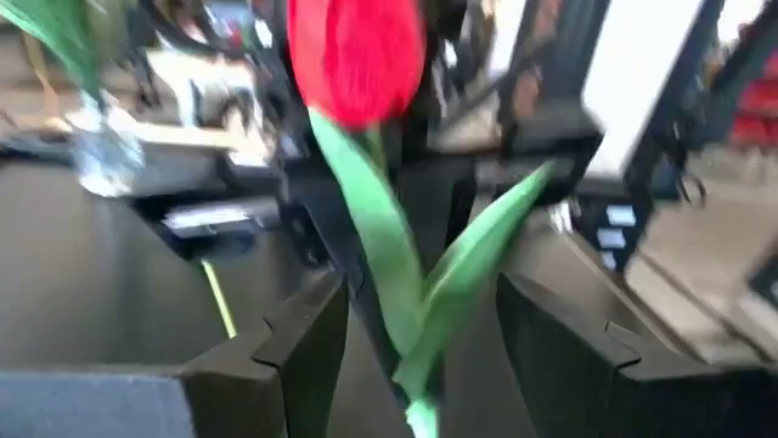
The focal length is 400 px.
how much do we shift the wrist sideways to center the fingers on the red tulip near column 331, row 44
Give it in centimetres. Left 2.7cm.
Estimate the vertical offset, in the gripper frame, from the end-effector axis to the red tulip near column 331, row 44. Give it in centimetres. Up 6.5cm.
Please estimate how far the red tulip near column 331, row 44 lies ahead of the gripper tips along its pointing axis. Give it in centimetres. 2.4cm.
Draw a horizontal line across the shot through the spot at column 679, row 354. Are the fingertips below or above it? Above.
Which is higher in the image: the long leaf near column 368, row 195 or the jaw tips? The long leaf near column 368, row 195.
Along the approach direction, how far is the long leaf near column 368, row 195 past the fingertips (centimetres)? 2.0cm.
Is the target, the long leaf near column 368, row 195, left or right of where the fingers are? Left.
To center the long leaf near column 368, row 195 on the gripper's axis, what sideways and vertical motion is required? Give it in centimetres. Left 1.7cm, up 2.2cm.
